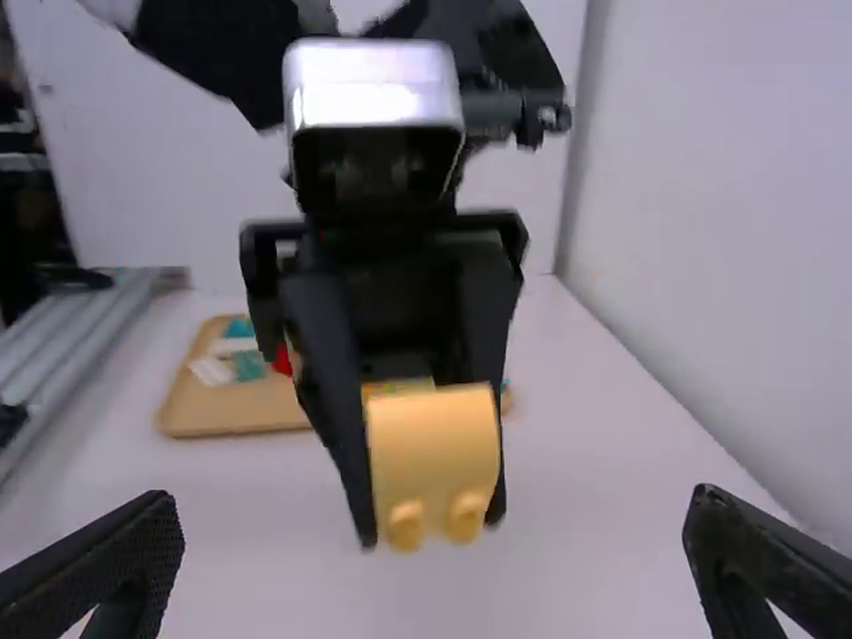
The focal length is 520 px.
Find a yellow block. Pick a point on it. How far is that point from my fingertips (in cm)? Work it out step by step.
Where the fingertips would meet: at (431, 517), depth ≈ 9.5 cm
Yellow block: at (433, 459), depth ≈ 12.4 cm
Forward = object depth - fingertip depth = 12.4 - 9.5 = 2.9 cm
Right of the fingertips ≈ 0.1 cm
Down from the fingertips ≈ -0.3 cm
Total distance = √(forward² + right² + down²) = √(2.9² + 0.1² + (-0.3)²) = 2.9 cm
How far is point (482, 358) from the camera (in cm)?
15.7
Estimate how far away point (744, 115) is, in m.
0.517
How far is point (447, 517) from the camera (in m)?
0.128
